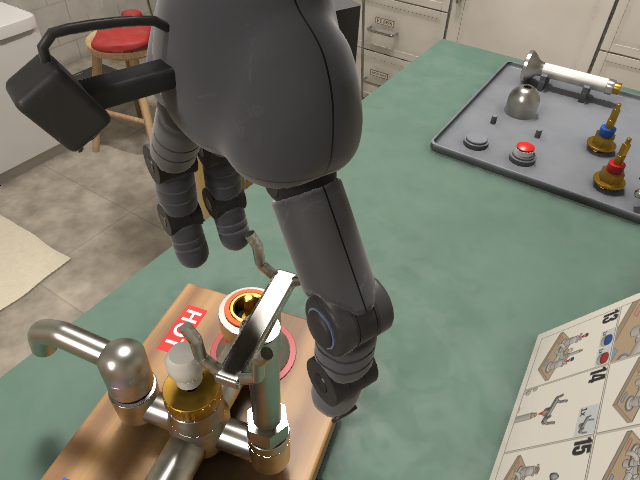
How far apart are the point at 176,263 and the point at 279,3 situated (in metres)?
0.466

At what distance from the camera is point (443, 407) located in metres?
0.475

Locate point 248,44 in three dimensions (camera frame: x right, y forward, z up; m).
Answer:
(-0.023, 0.169, 0.062)

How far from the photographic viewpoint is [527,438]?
42.3 centimetres

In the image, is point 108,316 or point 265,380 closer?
point 265,380

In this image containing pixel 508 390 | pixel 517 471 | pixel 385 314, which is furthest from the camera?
pixel 508 390

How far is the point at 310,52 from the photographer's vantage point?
16.6 centimetres

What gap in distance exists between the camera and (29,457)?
43.1cm

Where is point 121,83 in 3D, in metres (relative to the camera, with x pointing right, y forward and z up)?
(-0.066, 0.177, 0.052)

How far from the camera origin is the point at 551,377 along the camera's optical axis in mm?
458

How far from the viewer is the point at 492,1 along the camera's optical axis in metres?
1.842

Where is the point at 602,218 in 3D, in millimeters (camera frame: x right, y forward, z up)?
(361, 678, 27)

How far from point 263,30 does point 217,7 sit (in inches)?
0.65

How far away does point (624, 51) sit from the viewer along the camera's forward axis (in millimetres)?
1699

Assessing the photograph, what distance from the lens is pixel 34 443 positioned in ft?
1.443

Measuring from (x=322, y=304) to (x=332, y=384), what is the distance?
46mm

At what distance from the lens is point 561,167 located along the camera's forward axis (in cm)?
75.1

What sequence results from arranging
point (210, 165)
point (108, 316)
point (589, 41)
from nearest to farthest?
1. point (210, 165)
2. point (108, 316)
3. point (589, 41)

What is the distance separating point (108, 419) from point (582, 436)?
1.186 ft

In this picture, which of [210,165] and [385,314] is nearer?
[385,314]

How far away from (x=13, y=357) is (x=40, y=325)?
1277mm

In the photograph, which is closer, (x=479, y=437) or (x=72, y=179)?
(x=479, y=437)

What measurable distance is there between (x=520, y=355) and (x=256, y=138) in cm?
43.0
